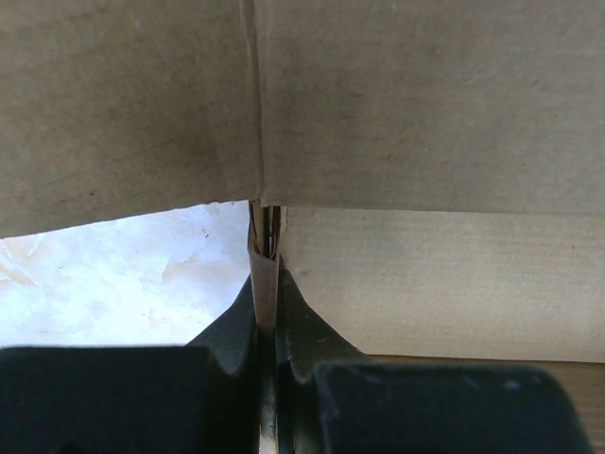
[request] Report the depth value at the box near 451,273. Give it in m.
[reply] about 0.15 m
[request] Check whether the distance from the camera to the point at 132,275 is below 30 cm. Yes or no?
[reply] yes
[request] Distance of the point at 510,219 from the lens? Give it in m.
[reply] about 0.14 m
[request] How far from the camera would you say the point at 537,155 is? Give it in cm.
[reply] about 9 cm
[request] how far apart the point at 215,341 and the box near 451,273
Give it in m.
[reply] about 0.10 m
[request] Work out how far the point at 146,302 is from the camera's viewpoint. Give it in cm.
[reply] about 17 cm
